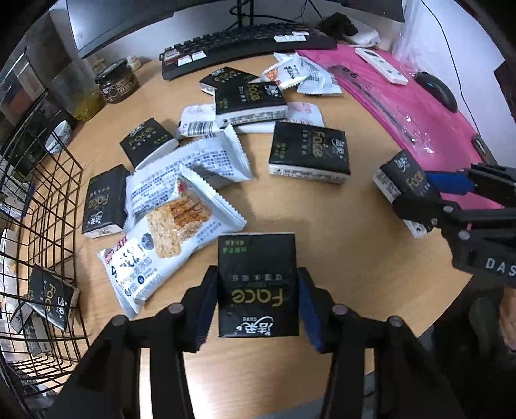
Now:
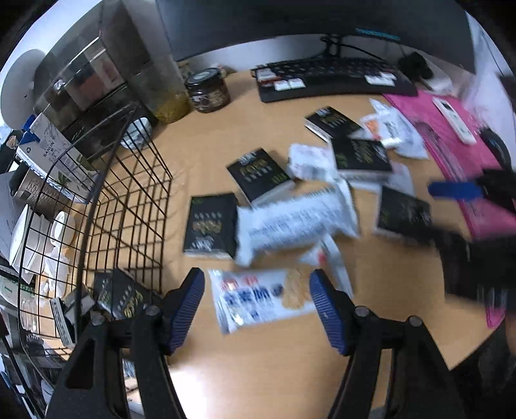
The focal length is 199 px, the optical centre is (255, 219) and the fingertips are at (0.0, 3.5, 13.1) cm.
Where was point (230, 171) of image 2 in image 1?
[122, 146]
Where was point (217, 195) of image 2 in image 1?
[108, 170]
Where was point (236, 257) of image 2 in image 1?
[124, 227]
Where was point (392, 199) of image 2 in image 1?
[289, 132]
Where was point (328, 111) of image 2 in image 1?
[223, 70]
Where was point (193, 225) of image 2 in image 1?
[88, 204]
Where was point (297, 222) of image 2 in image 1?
[170, 173]
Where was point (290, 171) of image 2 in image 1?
[178, 132]
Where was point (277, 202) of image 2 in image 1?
[154, 160]
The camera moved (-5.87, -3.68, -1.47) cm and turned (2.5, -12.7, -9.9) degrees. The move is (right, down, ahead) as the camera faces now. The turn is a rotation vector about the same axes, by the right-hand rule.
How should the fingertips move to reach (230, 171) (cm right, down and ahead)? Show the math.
Match in image 1: (122, 146)
Lens distortion: too large to triangulate
Depth ~ 20.3 cm
Right of the camera = (x - centre x) * depth / focal length = (230 - 255) * 20.3 / 199 = -2.6 cm
Down from the camera = (y - centre y) * depth / focal length = (171 - 219) * 20.3 / 199 = -4.9 cm
Offset = (right, down, depth) - fingertips = (-2.6, -4.9, 20.3) - (0.0, 3.5, 13.1) = (-2.6, -8.4, 7.2) cm
Between the fingers? no
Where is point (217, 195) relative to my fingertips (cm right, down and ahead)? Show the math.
Match in image 1: (108, 170)
Lens distortion: too large to triangulate
Depth ~ 19.2 cm
Right of the camera = (x - centre x) * depth / focal length = (217 - 255) * 19.2 / 199 = -3.7 cm
Down from the camera = (y - centre y) * depth / focal length = (195 - 219) * 19.2 / 199 = -2.3 cm
Offset = (right, down, depth) - fingertips = (-3.7, -2.3, 19.2) - (0.0, 3.5, 13.1) = (-3.7, -5.8, 6.1) cm
Between the fingers? no
